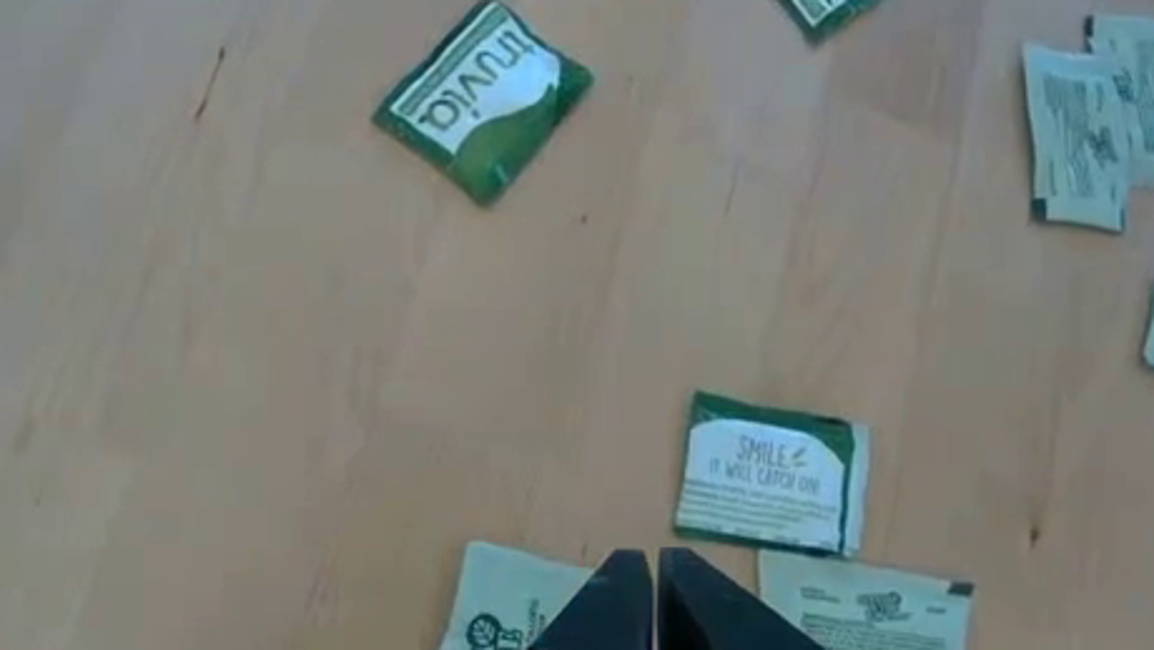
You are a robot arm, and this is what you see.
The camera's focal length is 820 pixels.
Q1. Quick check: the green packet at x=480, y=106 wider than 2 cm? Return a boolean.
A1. True

